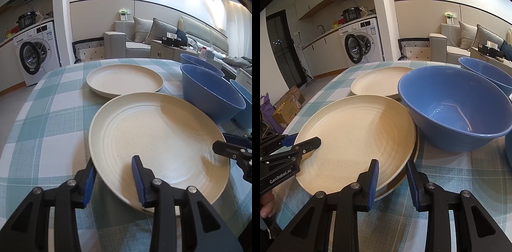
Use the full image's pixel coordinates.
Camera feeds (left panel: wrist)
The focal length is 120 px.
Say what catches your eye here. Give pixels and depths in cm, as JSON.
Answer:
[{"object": "teal-and-white checked tablecloth", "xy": [42, 124], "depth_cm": 19.7}]

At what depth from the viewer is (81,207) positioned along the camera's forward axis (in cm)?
6.0

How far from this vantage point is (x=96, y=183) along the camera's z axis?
135mm

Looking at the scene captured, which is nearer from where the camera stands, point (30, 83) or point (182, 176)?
point (182, 176)

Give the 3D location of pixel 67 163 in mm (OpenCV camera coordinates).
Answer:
(-82, 54, 149)

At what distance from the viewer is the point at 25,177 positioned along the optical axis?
0.396 ft

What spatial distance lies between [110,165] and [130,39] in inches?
80.32

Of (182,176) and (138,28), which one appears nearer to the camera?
(182,176)

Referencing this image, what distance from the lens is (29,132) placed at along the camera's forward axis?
0.180 metres

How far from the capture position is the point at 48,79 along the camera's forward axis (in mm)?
350

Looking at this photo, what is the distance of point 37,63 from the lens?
3.117ft

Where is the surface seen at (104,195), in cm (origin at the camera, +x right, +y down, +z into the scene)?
(-2.5, 8.4, 12.5)

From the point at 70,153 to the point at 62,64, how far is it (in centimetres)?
164.1

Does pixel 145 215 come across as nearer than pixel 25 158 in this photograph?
Yes

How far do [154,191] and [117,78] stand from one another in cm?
31.7

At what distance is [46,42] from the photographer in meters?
0.954

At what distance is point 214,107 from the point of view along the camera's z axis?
158mm

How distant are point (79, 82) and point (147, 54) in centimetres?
125.8
